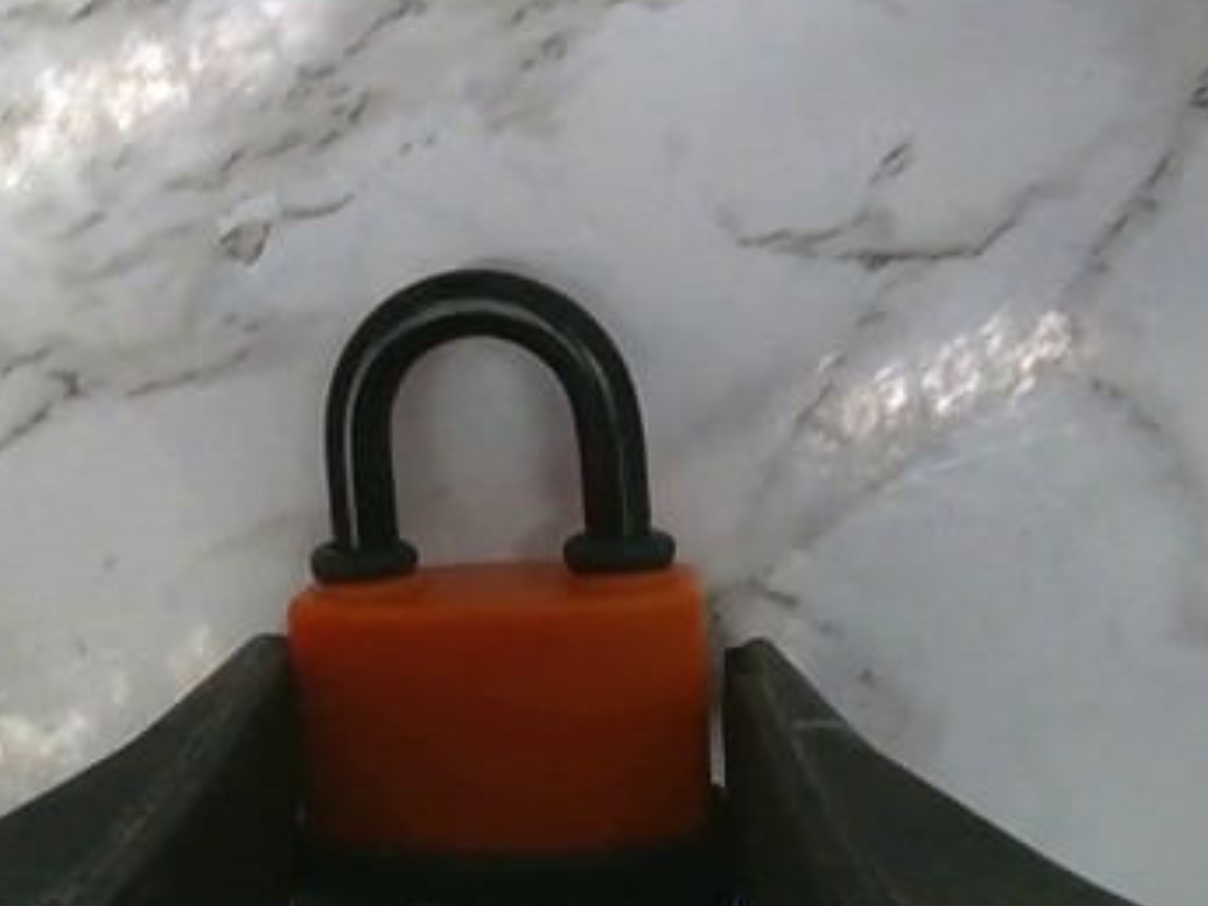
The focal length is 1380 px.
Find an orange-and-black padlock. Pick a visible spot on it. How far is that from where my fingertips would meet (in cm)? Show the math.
Where the fingertips would meet: pixel (517, 669), depth: about 14.9 cm
Orange-and-black padlock: pixel (495, 725), depth: about 13.5 cm
Forward = object depth - fingertip depth = 13.5 - 14.9 = -1.4 cm
Right of the fingertips: about -0.2 cm
Down from the fingertips: about 0.4 cm
Straight-line distance = sqrt(forward^2 + right^2 + down^2) = sqrt((-1.4)^2 + (-0.2)^2 + 0.4^2) = 1.5 cm
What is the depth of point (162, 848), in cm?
9.1
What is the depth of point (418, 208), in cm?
14.0
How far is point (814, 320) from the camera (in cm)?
14.5
